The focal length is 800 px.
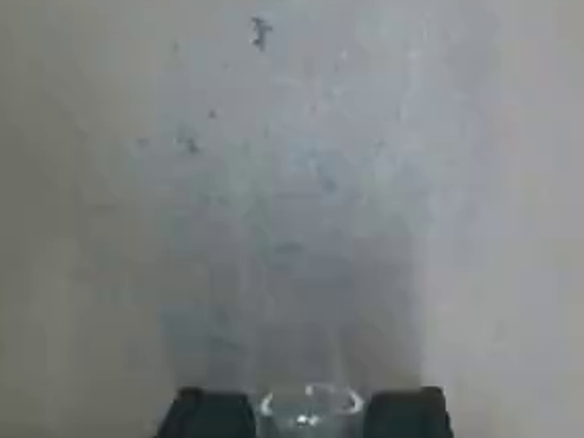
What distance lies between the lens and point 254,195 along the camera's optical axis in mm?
189

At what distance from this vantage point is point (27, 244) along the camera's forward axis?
0.621ft

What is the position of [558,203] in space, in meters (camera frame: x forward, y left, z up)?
(0.187, -0.064, 0.004)

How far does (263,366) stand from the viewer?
186 mm

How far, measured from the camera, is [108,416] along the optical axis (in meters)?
0.186

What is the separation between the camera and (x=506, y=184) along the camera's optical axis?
0.617ft

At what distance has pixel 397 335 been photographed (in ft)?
0.610

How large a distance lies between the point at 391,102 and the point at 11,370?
10.7 cm

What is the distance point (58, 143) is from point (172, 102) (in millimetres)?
28

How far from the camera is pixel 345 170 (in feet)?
0.620

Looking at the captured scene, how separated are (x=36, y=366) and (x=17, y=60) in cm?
7.1

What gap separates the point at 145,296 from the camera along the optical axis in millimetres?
188

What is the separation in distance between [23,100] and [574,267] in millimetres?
136

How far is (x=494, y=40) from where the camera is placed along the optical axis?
191mm

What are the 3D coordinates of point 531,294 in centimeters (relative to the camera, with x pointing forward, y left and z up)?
(18.6, -5.7, -1.8)

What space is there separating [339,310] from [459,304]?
0.028 metres

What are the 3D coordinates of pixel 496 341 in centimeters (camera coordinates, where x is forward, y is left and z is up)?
(18.5, -4.8, -2.9)

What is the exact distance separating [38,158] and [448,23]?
0.337ft
